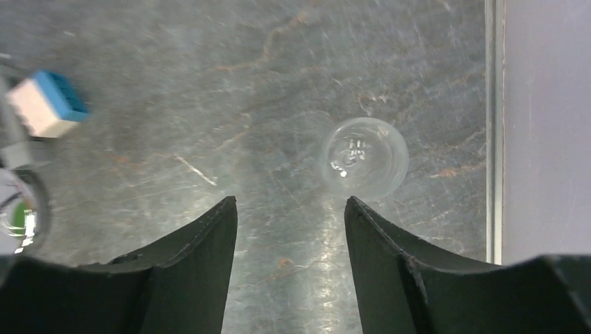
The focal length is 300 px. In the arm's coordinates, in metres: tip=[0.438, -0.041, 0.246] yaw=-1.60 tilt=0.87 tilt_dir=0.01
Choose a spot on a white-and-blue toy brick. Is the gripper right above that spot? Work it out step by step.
White-and-blue toy brick: at (46, 102)
Where the gripper would land: (301, 178)
Gap right in the image ≈ -0.320 m
Gap up in the image ≈ 0.097 m
Image right, in the arm's axes = (cos(yaw), sin(yaw)) = (cos(-1.60), sin(-1.60)) = (-0.029, -1.000)
Image up, in the arm's axes = (-sin(yaw), cos(yaw)) = (1.000, -0.029)
Move = gap right × image right + gap up × image up = -0.320 × (-0.029, -1.000) + 0.097 × (1.000, -0.029) = (0.106, 0.317) m
Goal = tip + move = (0.438, -0.041) + (0.106, 0.317) = (0.544, 0.276) m
Distance to move = √(0.106² + 0.317²) = 0.334 m
Lined up (within 0.02 m)? 0.334 ≥ 0.02, so no
